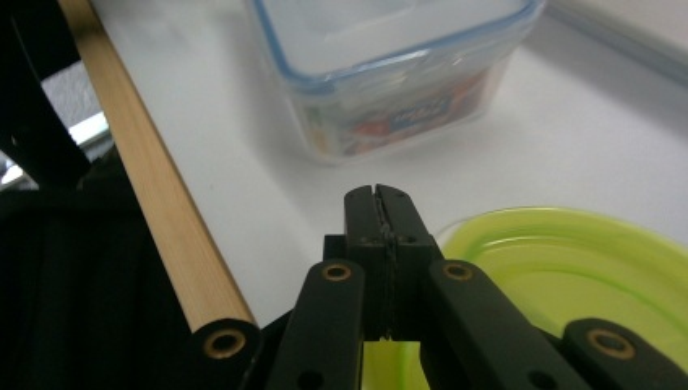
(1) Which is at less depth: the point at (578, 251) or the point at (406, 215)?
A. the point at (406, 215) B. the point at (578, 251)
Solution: A.
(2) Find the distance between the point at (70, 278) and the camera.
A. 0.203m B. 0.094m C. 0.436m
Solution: A.
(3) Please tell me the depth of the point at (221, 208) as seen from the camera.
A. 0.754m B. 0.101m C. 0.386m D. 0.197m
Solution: D.
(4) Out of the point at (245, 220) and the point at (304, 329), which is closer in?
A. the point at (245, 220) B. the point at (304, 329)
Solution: B.
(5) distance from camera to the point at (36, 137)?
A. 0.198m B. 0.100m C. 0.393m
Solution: C.
